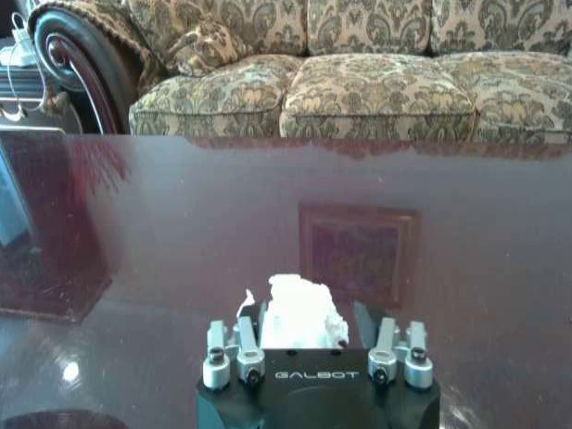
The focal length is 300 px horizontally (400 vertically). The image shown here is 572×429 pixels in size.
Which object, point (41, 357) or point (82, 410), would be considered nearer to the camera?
point (82, 410)

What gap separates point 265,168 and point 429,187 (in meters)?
0.26

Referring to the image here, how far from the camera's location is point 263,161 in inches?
20.63

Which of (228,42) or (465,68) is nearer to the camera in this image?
(465,68)

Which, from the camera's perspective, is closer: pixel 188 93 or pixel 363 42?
pixel 188 93

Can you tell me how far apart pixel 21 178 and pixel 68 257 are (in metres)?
0.26

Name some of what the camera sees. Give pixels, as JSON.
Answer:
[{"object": "white paper wad", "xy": [300, 313]}]

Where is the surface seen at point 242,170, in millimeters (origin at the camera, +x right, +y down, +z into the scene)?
(-72, -56, 505)

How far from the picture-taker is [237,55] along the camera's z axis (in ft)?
4.19

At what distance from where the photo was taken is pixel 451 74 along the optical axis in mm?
1080

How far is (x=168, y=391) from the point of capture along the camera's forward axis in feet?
0.79

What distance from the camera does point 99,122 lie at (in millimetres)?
1105

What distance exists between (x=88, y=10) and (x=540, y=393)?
4.258ft

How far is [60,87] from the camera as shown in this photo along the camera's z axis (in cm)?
112.4

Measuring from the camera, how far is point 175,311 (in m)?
0.30

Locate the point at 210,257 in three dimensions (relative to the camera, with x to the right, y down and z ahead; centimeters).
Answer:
(-8.8, 3.7, 35.4)

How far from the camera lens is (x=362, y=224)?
15.07 inches

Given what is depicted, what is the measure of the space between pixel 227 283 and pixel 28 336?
187 mm
